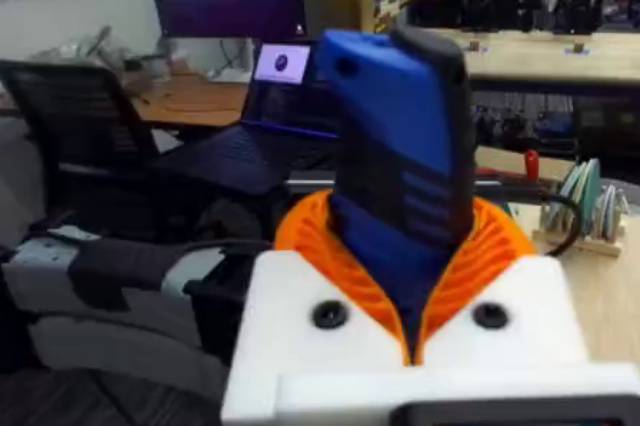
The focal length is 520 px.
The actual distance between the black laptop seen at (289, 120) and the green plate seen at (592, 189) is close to 26.0 inches.
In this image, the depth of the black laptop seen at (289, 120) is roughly 45.1 inches.
